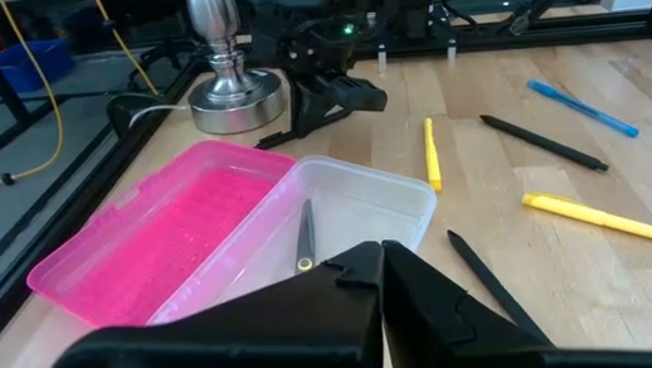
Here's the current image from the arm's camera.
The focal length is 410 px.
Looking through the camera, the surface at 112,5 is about 198.0 cm away.
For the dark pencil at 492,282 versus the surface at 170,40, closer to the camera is the dark pencil at 492,282.
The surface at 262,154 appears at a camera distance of 42.4 cm.
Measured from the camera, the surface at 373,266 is 8.4 cm away.
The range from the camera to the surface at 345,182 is 38.2 cm.
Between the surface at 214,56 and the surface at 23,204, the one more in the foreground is the surface at 214,56.
